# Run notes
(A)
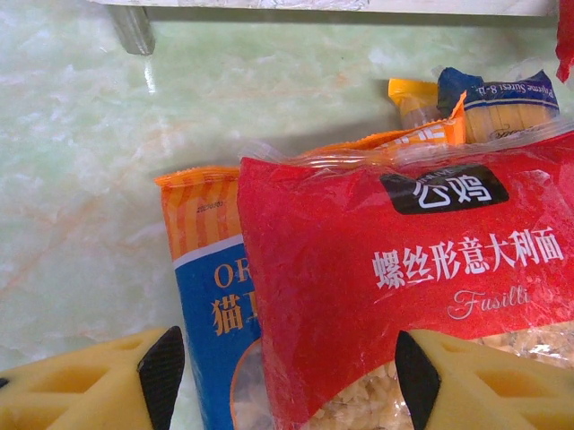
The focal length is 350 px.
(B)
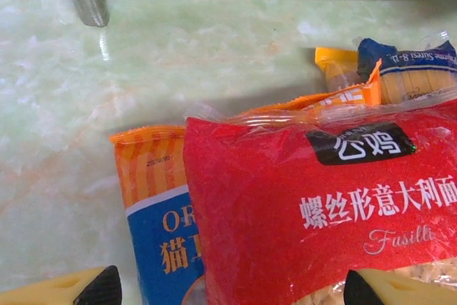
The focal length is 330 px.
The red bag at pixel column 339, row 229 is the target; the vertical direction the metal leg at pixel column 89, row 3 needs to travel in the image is down.
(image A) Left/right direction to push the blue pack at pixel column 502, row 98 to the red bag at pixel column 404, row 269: left.
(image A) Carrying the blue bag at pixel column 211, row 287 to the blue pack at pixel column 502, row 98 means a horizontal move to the right in the frame.
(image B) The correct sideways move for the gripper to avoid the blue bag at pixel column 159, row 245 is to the right.
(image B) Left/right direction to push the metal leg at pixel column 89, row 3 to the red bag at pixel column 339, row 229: right.
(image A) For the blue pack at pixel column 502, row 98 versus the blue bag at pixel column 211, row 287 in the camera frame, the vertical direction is up.
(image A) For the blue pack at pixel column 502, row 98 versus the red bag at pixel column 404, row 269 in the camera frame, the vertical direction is up.
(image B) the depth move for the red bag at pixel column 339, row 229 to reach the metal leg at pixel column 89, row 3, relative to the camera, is farther
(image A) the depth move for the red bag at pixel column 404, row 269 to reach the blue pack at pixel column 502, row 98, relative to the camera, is farther
